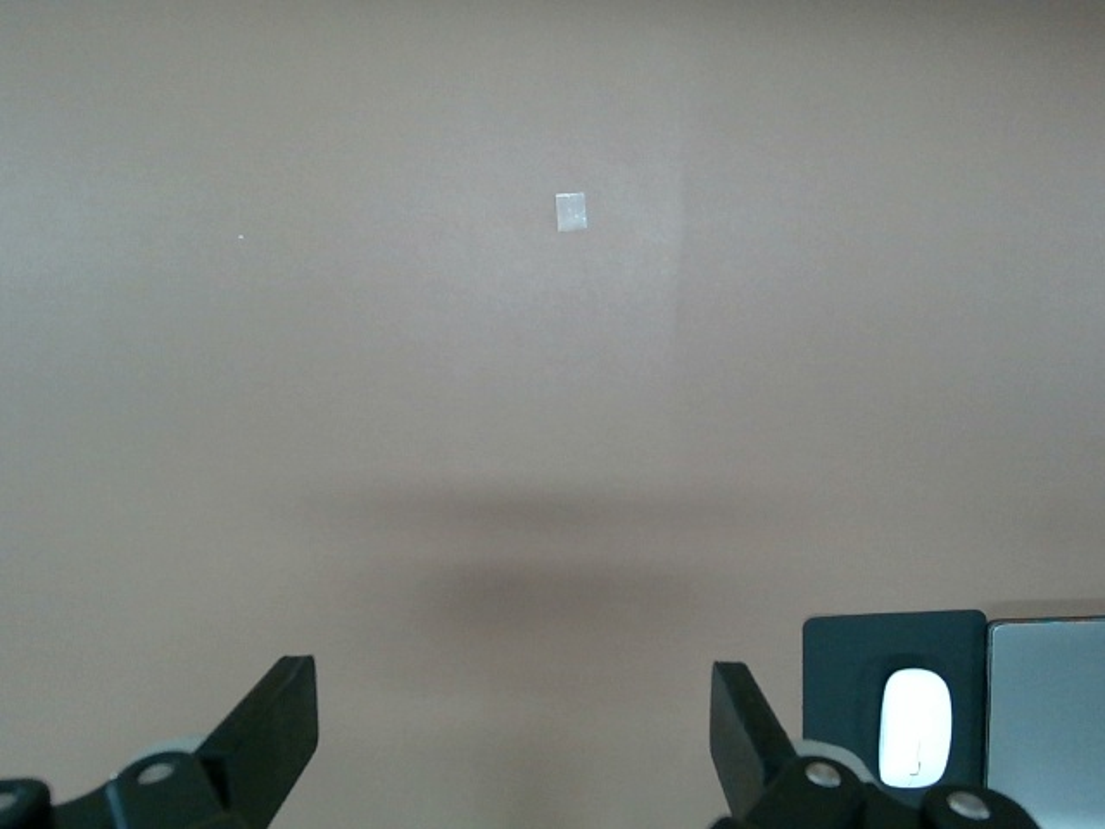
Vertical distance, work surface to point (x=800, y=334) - 0.0 cm
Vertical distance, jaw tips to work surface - 41.4 cm
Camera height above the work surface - 57.0 cm
